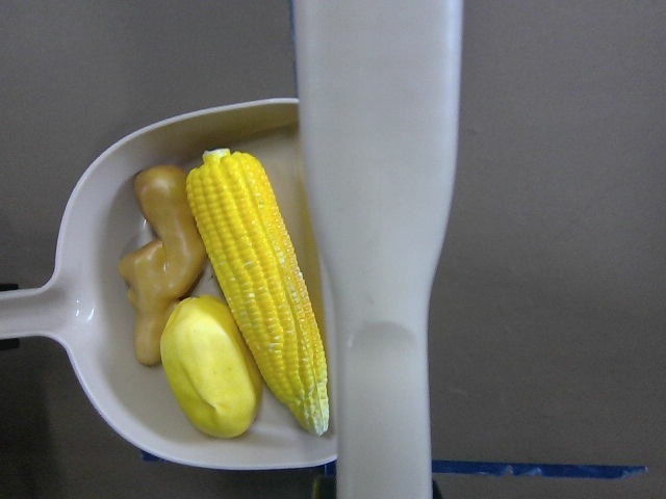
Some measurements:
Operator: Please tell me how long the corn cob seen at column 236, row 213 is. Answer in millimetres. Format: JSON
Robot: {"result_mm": 185}
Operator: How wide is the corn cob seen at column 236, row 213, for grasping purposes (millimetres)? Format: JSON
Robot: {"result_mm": 45}
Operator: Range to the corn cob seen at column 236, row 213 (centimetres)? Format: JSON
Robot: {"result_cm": 28.1}
